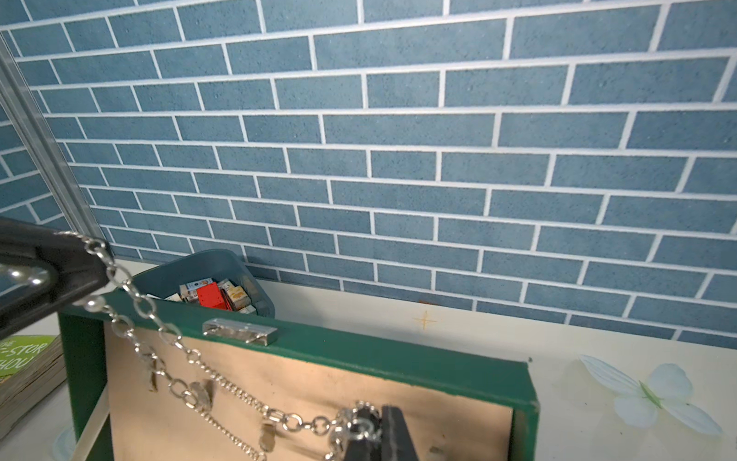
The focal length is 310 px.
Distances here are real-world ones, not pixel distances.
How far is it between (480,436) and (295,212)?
421mm

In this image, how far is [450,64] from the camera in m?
0.341

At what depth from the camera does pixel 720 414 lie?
0.303m

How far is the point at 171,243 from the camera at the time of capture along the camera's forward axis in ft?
2.039

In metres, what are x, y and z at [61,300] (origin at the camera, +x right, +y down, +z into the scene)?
(-0.105, 0.022, 0.106)

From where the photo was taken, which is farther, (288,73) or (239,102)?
(239,102)

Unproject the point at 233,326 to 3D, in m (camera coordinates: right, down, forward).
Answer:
(-0.059, 0.040, 0.135)

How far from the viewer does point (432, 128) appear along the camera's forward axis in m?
0.376

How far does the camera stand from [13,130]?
556 millimetres

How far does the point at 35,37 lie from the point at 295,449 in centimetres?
70.4

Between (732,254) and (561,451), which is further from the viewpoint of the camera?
(732,254)

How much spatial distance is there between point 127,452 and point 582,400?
40.4cm

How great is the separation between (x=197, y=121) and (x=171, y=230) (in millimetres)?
233

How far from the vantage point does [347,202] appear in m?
0.458

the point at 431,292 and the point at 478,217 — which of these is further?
the point at 431,292

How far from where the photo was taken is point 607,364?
356 millimetres

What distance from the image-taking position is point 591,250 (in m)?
0.377
